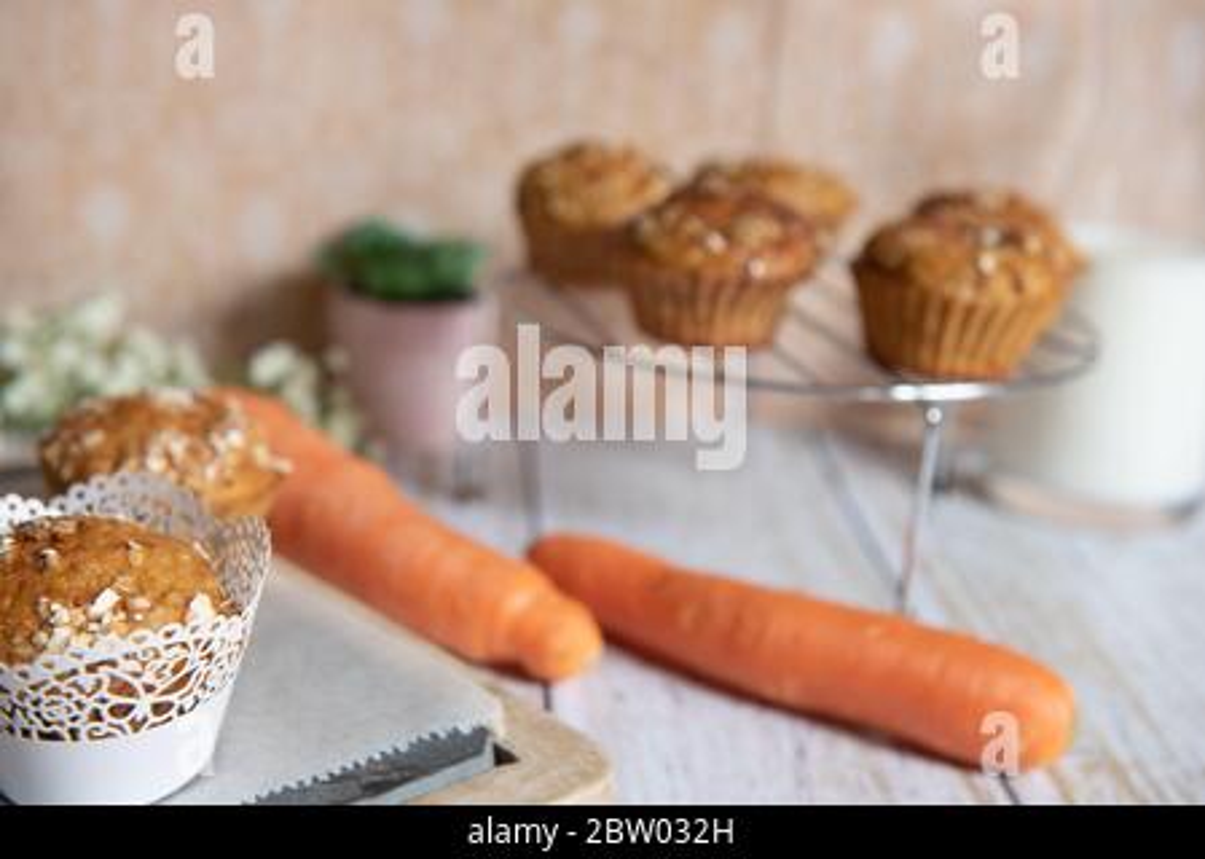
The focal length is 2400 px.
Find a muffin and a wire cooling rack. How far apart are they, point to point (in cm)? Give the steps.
Muffin: pixel (167, 446), depth: about 69.8 cm
Wire cooling rack: pixel (817, 366), depth: about 89.9 cm
Difference in the image plane: about 20.9 cm
Depth difference = 89.9 - 69.8 = 20.1 cm
Total distance = sqrt(difference in the image plane^2 + depth difference^2) = sqrt(20.9^2 + 20.1^2) = 29.0 cm
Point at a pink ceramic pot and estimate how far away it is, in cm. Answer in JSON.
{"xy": [406, 363], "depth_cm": 88.6}
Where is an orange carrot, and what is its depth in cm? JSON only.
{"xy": [819, 653], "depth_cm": 71.0}
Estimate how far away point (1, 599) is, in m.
0.591
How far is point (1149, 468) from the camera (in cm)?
85.1
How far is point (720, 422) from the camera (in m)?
0.948
